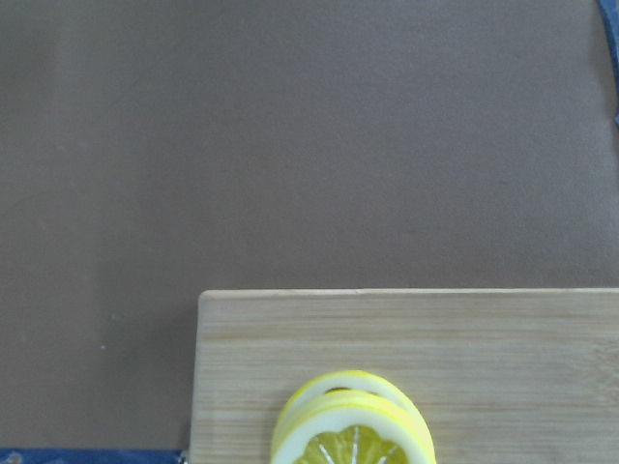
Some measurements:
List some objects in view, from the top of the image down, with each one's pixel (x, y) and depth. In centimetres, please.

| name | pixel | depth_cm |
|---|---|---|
| wooden cutting board | [495, 376] | 17.1 |
| yellow lemon slice | [347, 380] | 17.0 |
| yellow lemon slice | [341, 424] | 15.3 |

